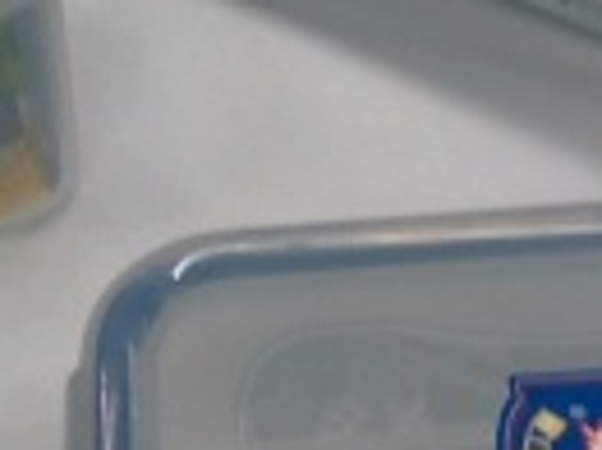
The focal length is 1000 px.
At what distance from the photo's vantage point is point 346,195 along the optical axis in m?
0.218

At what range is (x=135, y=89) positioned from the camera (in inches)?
9.40

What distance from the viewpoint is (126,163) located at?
0.728 ft

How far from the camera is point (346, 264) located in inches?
7.78

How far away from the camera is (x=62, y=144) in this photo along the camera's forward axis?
0.657ft

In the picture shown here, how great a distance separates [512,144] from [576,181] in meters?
0.016

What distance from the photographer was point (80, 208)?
0.212 m

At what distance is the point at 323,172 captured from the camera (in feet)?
0.728

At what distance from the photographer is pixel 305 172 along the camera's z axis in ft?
0.727

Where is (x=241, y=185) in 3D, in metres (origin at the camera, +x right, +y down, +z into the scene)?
(-0.013, -0.008, 0.219)

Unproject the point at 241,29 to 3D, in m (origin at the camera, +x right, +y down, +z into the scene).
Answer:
(-0.016, -0.048, 0.255)

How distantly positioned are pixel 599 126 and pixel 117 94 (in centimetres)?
10.9

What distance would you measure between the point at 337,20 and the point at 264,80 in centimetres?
2.9

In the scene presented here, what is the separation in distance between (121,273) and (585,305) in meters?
0.088

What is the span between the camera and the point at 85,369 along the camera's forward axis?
178mm

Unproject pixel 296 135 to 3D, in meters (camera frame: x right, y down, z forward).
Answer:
(-0.002, -0.020, 0.230)

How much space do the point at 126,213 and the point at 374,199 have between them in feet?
0.173
